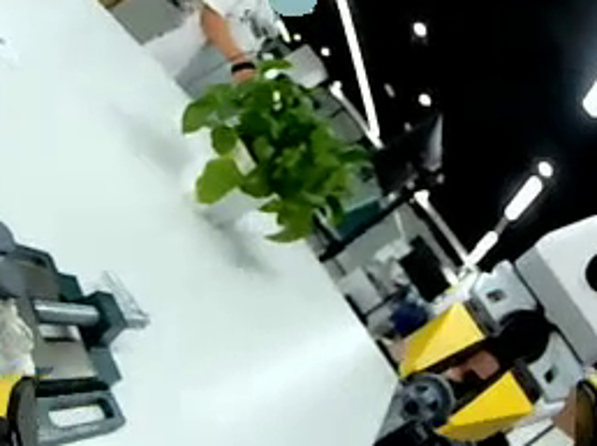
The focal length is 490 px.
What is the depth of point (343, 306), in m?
1.64
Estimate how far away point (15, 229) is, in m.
0.31
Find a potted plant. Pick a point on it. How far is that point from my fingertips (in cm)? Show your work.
Where the fingertips would meet: pixel (313, 406), depth ≈ 11.6 cm
Potted plant: pixel (276, 153), depth ≈ 81.8 cm
Forward = object depth - fingertip depth = 81.8 - 11.6 = 70.2 cm
Right of the fingertips ≈ -4.2 cm
Down from the fingertips ≈ -10.0 cm
Total distance = √(forward² + right² + down²) = √(70.2² + (-4.2)² + (-10.0)²) = 71.0 cm
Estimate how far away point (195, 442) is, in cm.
34.1
